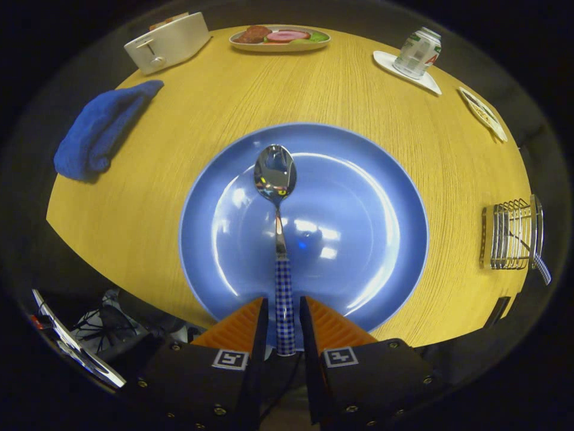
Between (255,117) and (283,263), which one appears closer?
(283,263)

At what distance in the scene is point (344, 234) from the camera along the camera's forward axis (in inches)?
6.47

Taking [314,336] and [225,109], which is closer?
[314,336]

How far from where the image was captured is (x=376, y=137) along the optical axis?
0.618ft

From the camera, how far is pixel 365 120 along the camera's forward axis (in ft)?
0.633

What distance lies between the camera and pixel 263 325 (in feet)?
0.339

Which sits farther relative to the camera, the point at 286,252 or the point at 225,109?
the point at 225,109

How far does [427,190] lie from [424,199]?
0.045 ft

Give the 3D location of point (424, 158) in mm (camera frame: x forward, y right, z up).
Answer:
(184, 166, 80)

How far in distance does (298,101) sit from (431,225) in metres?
0.224

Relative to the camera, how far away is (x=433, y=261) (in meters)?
0.167

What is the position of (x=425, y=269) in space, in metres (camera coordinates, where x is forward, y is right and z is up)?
(0.167, 0.151, -0.065)

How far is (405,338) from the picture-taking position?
0.150 metres

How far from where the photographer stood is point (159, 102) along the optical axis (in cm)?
20.7

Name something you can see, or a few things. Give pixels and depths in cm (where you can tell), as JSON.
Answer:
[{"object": "metal spoon", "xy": [274, 173], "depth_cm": 15.5}, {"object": "can", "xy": [418, 53]}, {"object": "white toaster", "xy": [167, 42]}, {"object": "round blue plate", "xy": [375, 197], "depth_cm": 16.7}, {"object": "wire cutlery holder", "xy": [513, 235]}, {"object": "small flat dish", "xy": [483, 113]}]

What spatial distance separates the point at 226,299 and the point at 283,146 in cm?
15.5

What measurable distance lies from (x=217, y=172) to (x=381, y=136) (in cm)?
18.1

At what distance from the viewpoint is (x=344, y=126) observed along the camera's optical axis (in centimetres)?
19.2
